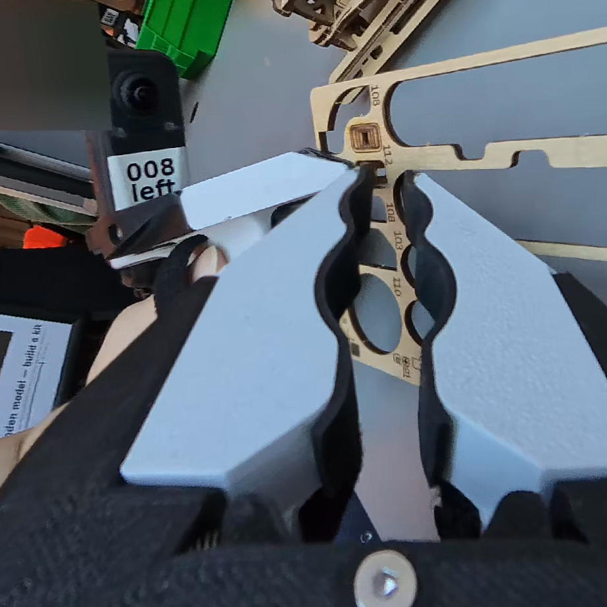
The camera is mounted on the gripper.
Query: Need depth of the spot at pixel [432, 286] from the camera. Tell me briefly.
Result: 10.2 cm from the camera.
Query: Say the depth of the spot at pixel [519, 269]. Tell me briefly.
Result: 9.1 cm from the camera.
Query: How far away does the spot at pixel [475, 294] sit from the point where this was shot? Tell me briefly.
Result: The depth is 8.8 cm.
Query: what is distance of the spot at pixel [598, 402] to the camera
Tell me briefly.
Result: I'd estimate 6.9 cm.
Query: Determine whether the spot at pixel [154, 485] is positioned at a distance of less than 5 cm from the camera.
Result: no
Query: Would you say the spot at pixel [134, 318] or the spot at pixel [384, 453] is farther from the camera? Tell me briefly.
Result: the spot at pixel [134, 318]
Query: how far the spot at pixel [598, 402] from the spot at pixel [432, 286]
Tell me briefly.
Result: Around 4.0 cm.
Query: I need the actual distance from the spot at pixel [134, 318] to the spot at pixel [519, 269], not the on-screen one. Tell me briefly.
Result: My estimate is 19.2 cm.
